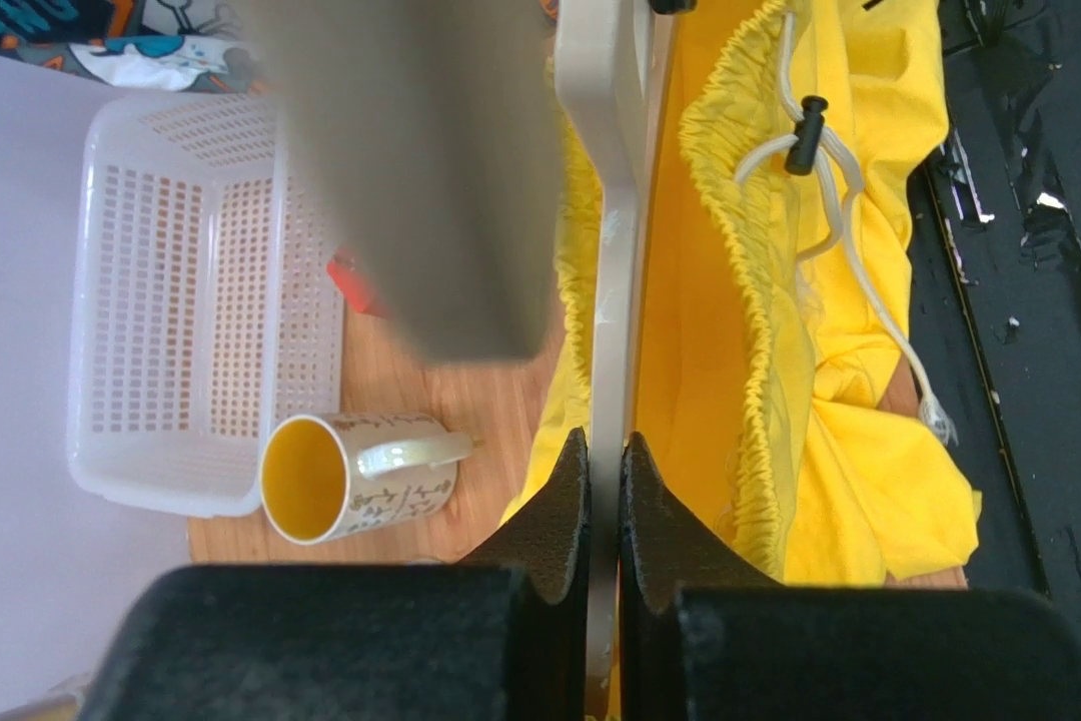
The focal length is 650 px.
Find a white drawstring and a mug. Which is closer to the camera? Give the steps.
White drawstring: pixel (935, 422), depth ≈ 38.1 cm
Mug: pixel (356, 472), depth ≈ 42.7 cm
Depths: 38.1 < 42.7
Answer: white drawstring
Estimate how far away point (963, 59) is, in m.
0.387
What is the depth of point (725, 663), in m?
0.032
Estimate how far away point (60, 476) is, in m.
0.580
